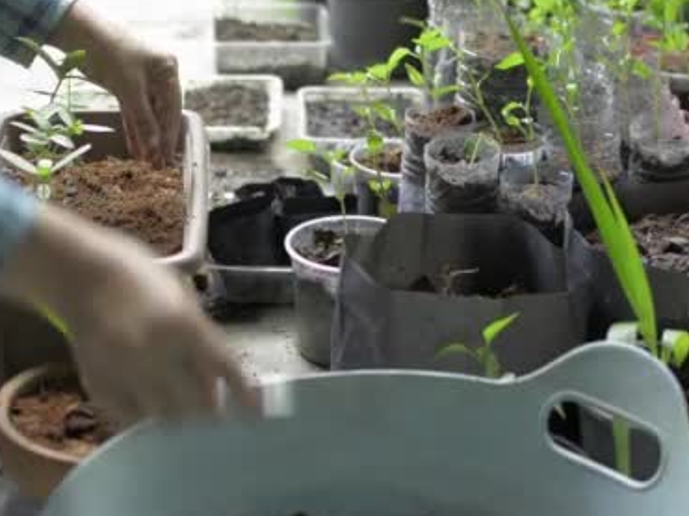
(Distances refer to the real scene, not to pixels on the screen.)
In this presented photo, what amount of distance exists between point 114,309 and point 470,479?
0.44 m

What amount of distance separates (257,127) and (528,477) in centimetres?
132

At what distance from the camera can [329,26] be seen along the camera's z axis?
2.65 m

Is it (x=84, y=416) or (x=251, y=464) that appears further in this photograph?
(x=84, y=416)

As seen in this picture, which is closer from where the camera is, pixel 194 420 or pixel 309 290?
pixel 194 420

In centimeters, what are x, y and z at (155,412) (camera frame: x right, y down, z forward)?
(-12, 9, 70)

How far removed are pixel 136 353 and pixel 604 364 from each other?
40 cm

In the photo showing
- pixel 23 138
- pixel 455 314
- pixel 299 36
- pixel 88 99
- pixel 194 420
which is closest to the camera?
pixel 194 420

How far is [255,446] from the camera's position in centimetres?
99

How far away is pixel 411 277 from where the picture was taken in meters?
1.36

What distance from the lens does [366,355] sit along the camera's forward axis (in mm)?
1249

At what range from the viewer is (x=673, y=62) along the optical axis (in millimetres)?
2063

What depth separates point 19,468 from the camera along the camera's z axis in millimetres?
1165

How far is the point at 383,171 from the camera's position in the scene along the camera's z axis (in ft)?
5.64

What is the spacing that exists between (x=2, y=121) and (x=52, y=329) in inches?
13.5

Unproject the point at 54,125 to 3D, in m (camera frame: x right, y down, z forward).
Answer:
(-0.38, -0.17, 1.50)

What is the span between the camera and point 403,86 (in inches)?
99.1

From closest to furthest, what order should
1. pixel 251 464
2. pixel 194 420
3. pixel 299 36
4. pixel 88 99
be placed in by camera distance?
pixel 194 420
pixel 251 464
pixel 88 99
pixel 299 36

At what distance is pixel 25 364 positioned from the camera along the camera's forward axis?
1347 millimetres

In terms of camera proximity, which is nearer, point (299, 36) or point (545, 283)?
point (545, 283)

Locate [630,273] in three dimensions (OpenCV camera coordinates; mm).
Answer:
(251, 14, 1013)

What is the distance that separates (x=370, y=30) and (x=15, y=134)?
3.89 feet

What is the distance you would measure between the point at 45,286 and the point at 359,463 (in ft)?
1.29
